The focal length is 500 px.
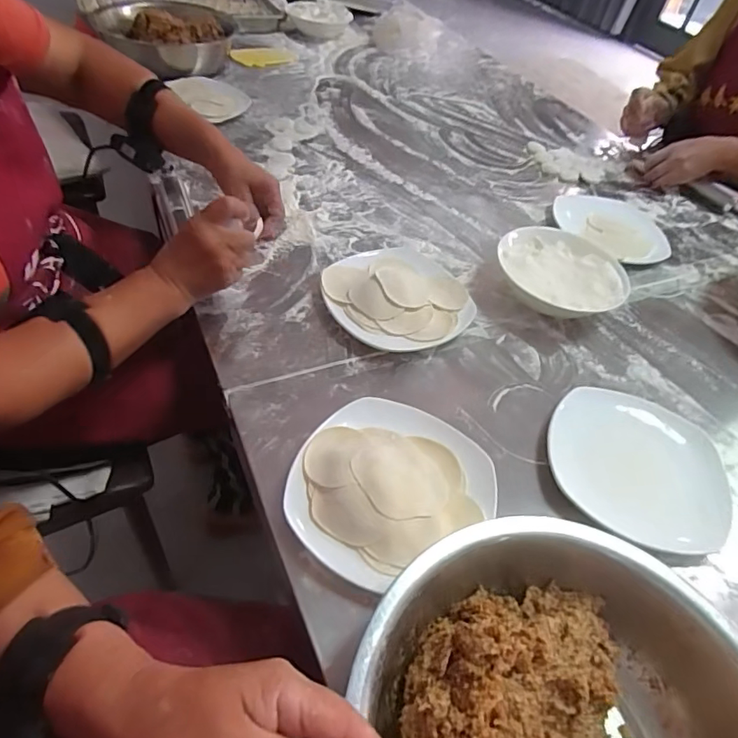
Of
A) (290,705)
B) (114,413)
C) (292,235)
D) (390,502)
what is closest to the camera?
(290,705)

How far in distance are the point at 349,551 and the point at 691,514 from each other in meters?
0.355

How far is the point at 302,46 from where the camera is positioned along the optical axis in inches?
51.65

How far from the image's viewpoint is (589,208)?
0.852 metres

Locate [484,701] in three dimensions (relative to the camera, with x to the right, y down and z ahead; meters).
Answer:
(0.070, 0.203, 0.307)

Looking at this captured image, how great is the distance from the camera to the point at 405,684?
0.349 m

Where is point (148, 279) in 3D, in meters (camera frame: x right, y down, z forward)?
(-0.232, -0.094, 0.530)

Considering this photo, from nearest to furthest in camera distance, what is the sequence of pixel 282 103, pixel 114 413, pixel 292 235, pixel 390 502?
pixel 390 502, pixel 114 413, pixel 292 235, pixel 282 103

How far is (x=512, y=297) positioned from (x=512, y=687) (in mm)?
484

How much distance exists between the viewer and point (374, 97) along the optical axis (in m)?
1.129

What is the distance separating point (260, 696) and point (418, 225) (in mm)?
669

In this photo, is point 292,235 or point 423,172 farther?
point 423,172

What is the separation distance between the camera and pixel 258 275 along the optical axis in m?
0.657

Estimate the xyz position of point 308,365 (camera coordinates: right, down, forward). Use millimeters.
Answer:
(-68, -4, 563)

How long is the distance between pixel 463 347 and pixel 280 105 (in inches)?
28.74

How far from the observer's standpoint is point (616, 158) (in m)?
1.054

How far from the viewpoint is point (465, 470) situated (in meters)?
0.477

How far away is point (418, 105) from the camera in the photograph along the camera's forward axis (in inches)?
43.95

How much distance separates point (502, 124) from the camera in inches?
42.66

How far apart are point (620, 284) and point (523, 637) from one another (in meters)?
0.478

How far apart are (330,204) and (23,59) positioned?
425 millimetres

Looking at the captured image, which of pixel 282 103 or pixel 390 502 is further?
pixel 282 103

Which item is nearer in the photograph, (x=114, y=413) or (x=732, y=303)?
(x=114, y=413)
